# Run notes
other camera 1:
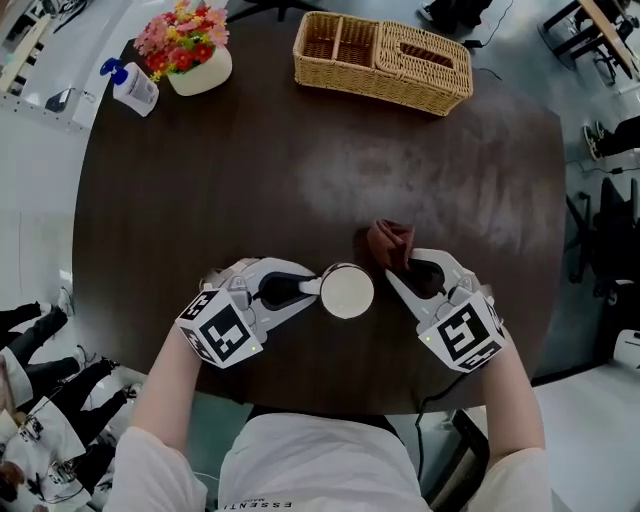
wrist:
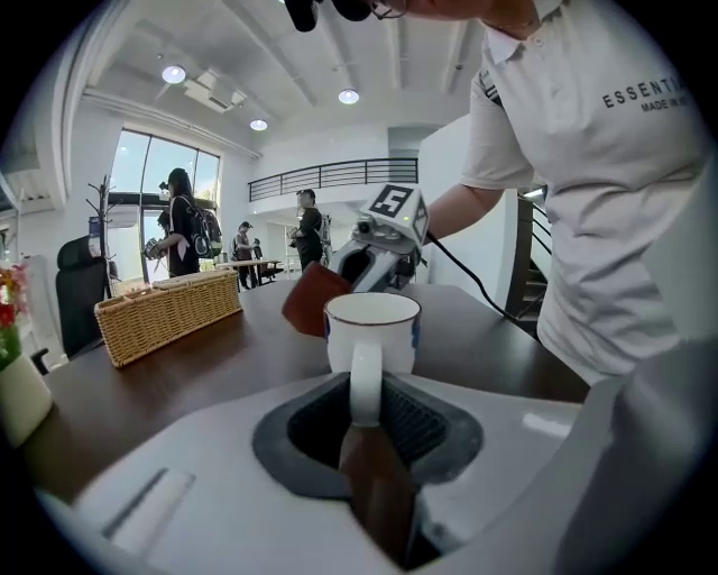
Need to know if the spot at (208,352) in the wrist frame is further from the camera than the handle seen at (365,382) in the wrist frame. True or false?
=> true
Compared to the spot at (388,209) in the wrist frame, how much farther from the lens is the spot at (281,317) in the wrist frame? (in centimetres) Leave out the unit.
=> 12.8
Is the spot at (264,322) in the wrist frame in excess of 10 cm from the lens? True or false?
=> true
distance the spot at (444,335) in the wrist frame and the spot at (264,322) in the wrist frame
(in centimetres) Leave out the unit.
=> 34.4
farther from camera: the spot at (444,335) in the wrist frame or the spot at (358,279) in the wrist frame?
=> spot at (444,335) in the wrist frame
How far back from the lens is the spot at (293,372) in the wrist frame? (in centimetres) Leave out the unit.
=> 18.3
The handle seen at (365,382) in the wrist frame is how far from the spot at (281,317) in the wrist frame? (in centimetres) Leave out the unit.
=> 31.3
